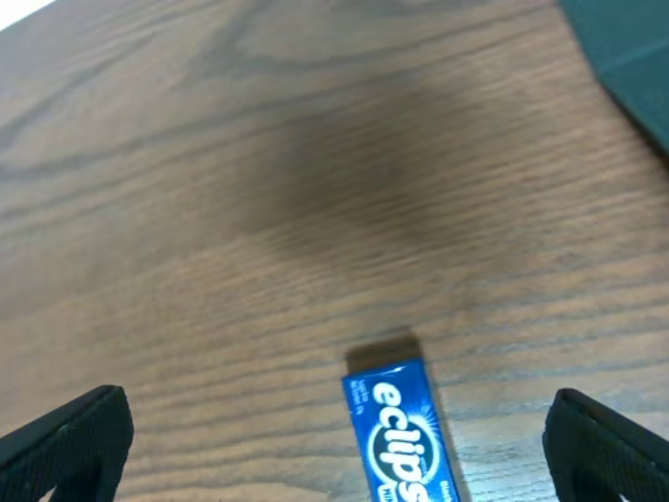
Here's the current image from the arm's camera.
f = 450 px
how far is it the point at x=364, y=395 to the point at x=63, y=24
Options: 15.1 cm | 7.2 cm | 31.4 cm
31.4 cm
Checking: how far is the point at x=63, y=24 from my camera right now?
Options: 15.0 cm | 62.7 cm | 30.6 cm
30.6 cm
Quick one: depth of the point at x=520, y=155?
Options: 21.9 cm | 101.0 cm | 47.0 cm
21.9 cm
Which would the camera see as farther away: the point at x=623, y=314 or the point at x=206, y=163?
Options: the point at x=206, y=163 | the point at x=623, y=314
the point at x=206, y=163
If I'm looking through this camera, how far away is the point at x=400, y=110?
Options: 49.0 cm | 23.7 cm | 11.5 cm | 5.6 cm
23.7 cm
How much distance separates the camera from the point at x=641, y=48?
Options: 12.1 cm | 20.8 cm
20.8 cm
